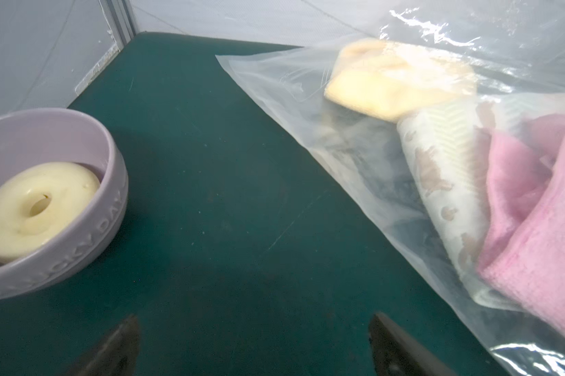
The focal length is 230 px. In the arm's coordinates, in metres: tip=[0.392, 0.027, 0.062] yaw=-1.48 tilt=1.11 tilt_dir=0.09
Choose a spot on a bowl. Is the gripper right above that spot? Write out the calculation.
Bowl: at (18, 140)
Where the gripper would land: (254, 348)
Gap right in the picture ≈ -0.174 m
Gap up in the picture ≈ 0.117 m
Picture right, in the arm's axes = (cos(yaw), sin(yaw)) = (cos(-1.48), sin(-1.48)) = (0.091, -0.996)
Picture up, in the arm's axes = (-sin(yaw), cos(yaw)) = (0.996, 0.091)
Move = gap right × picture right + gap up × picture up = -0.174 × (0.091, -0.996) + 0.117 × (0.996, 0.091) = (0.101, 0.184) m
New position = tip + move = (0.392, 0.027) + (0.101, 0.184) = (0.493, 0.211) m
Distance to move = √(0.101² + 0.184²) = 0.210 m
Lined up (within 0.02 m)? 0.210 ≥ 0.02, so no
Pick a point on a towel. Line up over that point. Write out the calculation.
Towel: at (444, 132)
Where the gripper would land: (254, 348)
Gap right in the picture ≈ 0.157 m
Gap up in the picture ≈ 0.140 m
Picture right, in the arm's axes = (cos(yaw), sin(yaw)) = (cos(-1.48), sin(-1.48)) = (0.091, -0.996)
Picture up, in the arm's axes = (-sin(yaw), cos(yaw)) = (0.996, 0.091)
Move = gap right × picture right + gap up × picture up = 0.157 × (0.091, -0.996) + 0.140 × (0.996, 0.091) = (0.154, -0.144) m
New position = tip + move = (0.392, 0.027) + (0.154, -0.144) = (0.546, -0.117) m
Distance to move = √(0.154² + (-0.144)²) = 0.211 m
Lined up already (within 0.02 m)? 0.211 ≥ 0.02, so no
